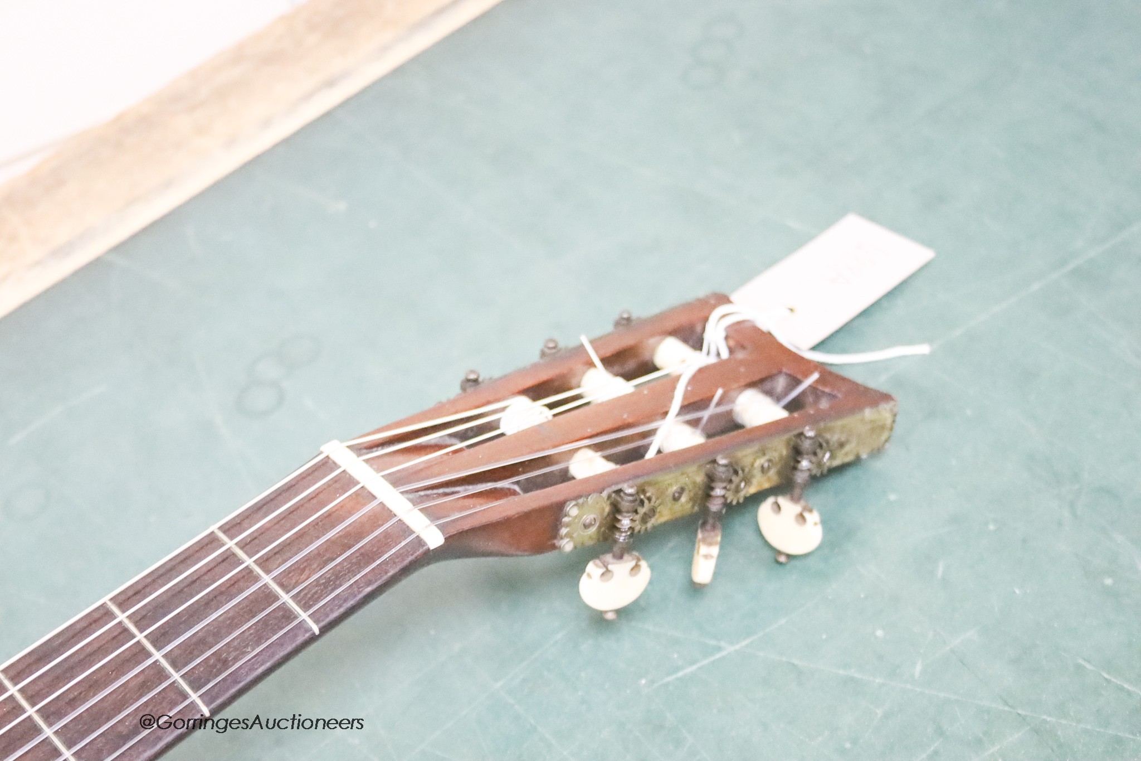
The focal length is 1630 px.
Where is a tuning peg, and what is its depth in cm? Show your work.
Location: (616, 563)
Edges: (606, 619), (632, 486)
Size in the image = √((632 - 606)² + (619 - 486)²) = 136 px
True size ≈ 3.8 cm
Depth = focal length · true size / size in the image = 1630 · 3.8 / 136 = 45.5 cm
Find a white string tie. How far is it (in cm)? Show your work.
Location: (762, 322)
Edges: (673, 370), (929, 345)
Size in the image = √((929 - 673)² + (370 - 345)²) = 257 px
True size ≈ 7.7 cm
Depth = focal length · true size / size in the image = 1630 · 7.7 / 257 = 48.8 cm
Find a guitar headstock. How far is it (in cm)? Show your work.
Location: (608, 431)
Edges: (385, 477), (887, 395)
Size in the image = √((887 - 385)² + (477 - 395)²) = 509 px
True size ≈ 14.4 cm
Depth = focal length · true size / size in the image = 1630 · 14.4 / 509 = 46.1 cm
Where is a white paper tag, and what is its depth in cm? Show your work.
Location: (832, 280)
Edges: (759, 311), (912, 241)
Size in the image = √((912 - 759)² + (311 - 241)²) = 168 px
True size ≈ 5.8 cm
Depth = focal length · true size / size in the image = 1630 · 5.8 / 168 = 56.3 cm
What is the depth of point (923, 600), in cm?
47.3
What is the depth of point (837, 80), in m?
0.64
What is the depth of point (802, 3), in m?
0.68
